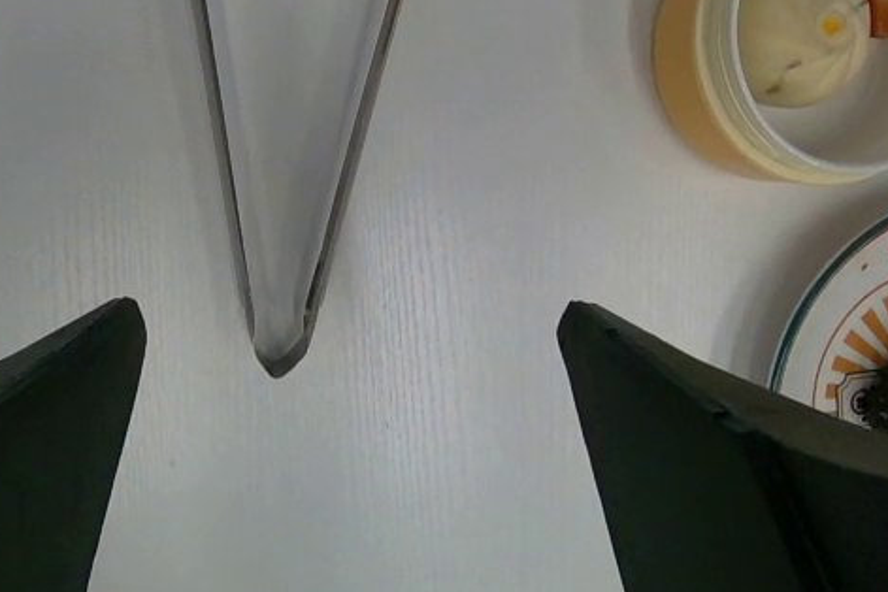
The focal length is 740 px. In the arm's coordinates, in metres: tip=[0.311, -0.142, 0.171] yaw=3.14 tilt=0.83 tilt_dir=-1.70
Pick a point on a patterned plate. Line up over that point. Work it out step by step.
Patterned plate: pixel (860, 315)
Where the gripper would land: (307, 257)
Gap right in the picture ≈ 0.257 m
Gap up in the picture ≈ -0.028 m
Picture right, in the arm's axes = (cos(yaw), sin(yaw)) = (cos(3.14), sin(3.14)) = (-1.000, 0.002)
Picture up, in the arm's axes = (-sin(yaw), cos(yaw)) = (-0.002, -1.000)
Move = gap right × picture right + gap up × picture up = 0.257 × (-1.000, 0.002) + (-0.028) × (-0.002, -1.000) = (-0.257, 0.029) m
Target = tip + move = (0.311, -0.142) + (-0.257, 0.029) = (0.054, -0.113) m
Length of the move = √((-0.257)² + 0.029²) = 0.259 m
Lined up before moving (within 0.02 m)? 0.259 ≥ 0.02, so no
